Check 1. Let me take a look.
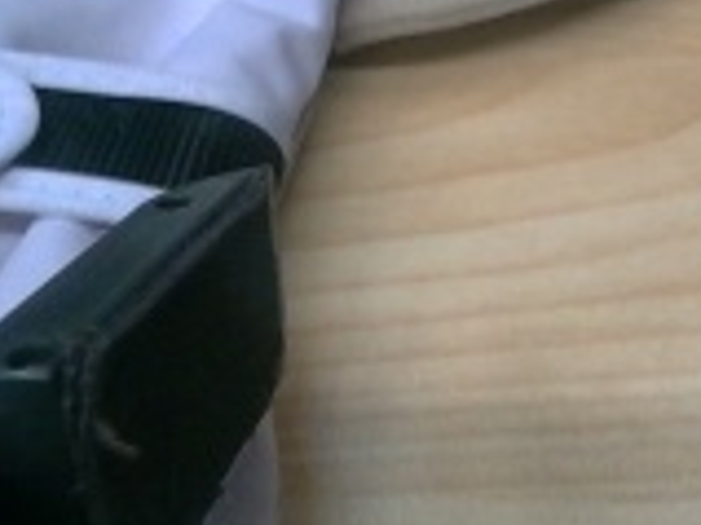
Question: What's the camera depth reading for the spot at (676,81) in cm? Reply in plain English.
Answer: About 16.6 centimetres from the camera.

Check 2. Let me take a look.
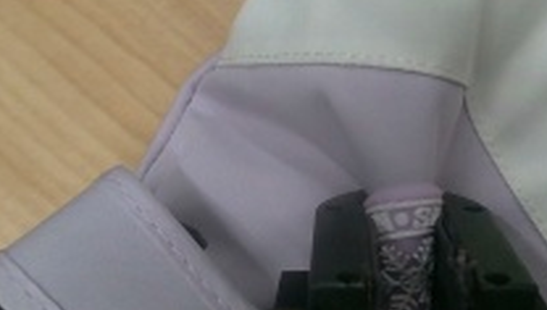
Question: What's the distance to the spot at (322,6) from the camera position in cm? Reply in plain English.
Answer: It's 10.6 centimetres away.

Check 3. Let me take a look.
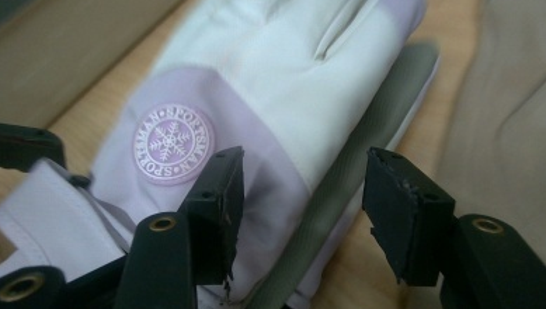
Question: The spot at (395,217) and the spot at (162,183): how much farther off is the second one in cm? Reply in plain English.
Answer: The spot at (162,183) is farther by 2.6 centimetres.

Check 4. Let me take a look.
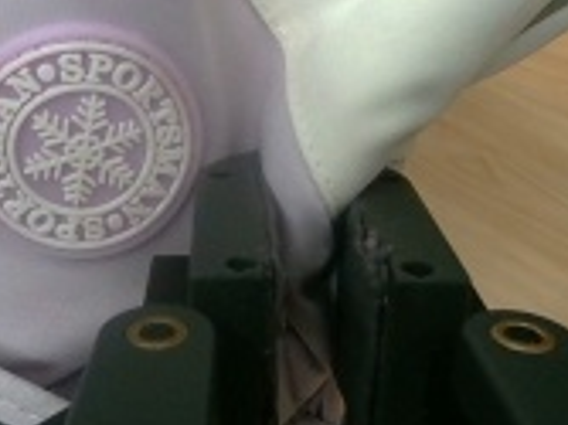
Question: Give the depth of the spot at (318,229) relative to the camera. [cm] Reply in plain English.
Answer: 10.0 centimetres from the camera.

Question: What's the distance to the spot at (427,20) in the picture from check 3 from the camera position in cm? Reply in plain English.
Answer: 19.2 centimetres or so.

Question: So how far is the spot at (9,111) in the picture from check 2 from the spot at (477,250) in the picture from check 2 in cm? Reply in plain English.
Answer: About 15.2 centimetres, straight-line.

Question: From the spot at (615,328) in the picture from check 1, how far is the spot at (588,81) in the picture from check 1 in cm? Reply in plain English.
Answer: I'd say 5.4 centimetres.

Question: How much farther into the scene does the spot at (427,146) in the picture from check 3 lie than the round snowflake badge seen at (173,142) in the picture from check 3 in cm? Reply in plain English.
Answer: My estimate is 4.4 centimetres.

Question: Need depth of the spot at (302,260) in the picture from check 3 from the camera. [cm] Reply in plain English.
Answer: 11.8 centimetres, roughly.

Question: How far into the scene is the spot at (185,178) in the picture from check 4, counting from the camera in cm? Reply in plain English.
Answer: That's 9.8 centimetres.

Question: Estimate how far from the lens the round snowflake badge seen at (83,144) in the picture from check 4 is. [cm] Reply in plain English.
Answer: Approximately 9.2 centimetres.

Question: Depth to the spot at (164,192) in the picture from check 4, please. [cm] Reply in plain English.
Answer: I'd say 9.8 centimetres.

